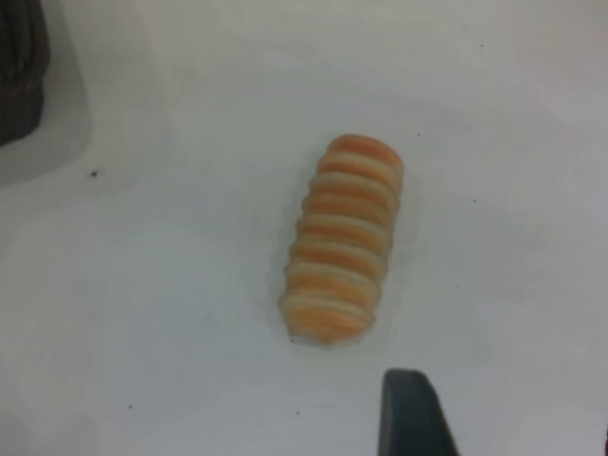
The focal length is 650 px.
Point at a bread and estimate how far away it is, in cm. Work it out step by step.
Position in the image: (342, 246)
Opposite edges: (319, 340), (367, 137)
Span in pixels = sqrt((367 - 319)**2 + (340 - 137)**2) = 209 px
True span ~ 14.1 cm
Depth = focal length * true span / span in pixels = 650 * 14.1 / 209 = 43.9 cm
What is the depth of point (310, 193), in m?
0.433
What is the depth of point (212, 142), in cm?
48.3
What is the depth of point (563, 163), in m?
0.470
